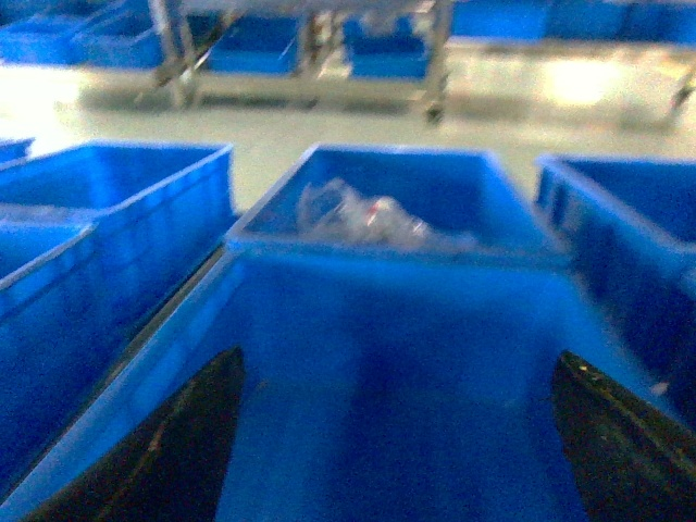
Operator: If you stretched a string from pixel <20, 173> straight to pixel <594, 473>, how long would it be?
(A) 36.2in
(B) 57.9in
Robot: A
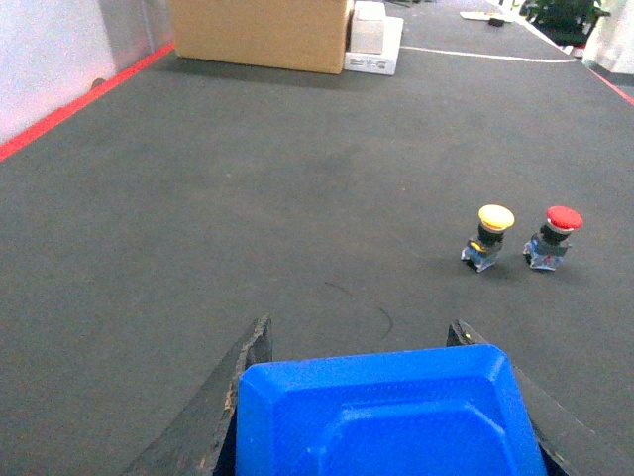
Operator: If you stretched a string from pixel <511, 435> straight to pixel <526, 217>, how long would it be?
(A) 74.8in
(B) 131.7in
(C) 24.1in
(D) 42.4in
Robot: C
